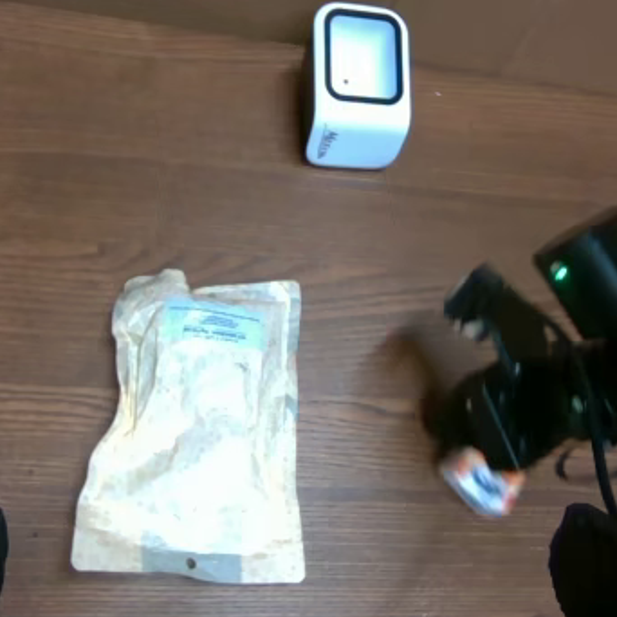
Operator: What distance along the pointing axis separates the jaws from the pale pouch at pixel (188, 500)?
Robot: 23.2 centimetres.
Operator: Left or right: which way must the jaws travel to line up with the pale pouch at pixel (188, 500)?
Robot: Left.
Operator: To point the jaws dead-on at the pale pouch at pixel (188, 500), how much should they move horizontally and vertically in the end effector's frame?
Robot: Left 5.7 centimetres, then down 21.2 centimetres.
